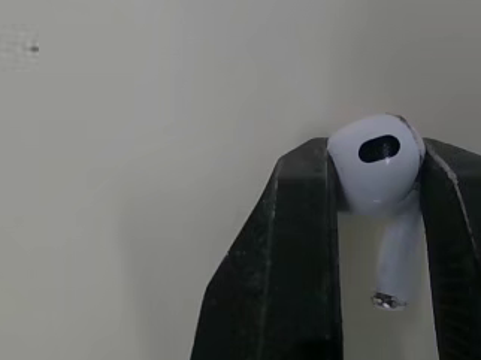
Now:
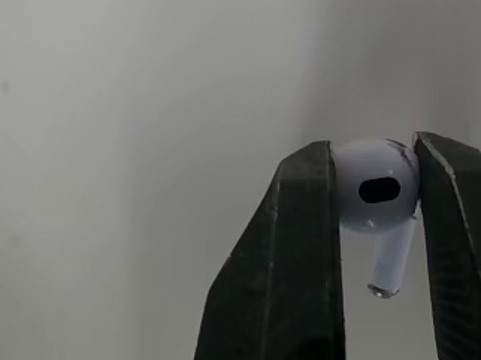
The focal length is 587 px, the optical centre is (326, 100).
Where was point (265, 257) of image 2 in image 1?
on the gripper
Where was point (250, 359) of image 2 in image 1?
on the gripper
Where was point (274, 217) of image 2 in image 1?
on the gripper
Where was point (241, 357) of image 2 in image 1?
on the gripper
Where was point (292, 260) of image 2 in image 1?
on the gripper
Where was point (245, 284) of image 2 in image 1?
on the gripper
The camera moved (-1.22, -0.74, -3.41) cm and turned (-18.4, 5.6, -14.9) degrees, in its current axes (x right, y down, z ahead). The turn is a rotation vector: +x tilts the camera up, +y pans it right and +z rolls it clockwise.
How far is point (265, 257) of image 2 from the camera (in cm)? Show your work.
Match in image 1: it moves with the camera, so can't triangulate
Estimated depth ≈ 6.9 cm
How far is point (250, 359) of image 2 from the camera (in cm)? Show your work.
Match in image 1: it moves with the camera, so can't triangulate
Estimated depth ≈ 6.0 cm
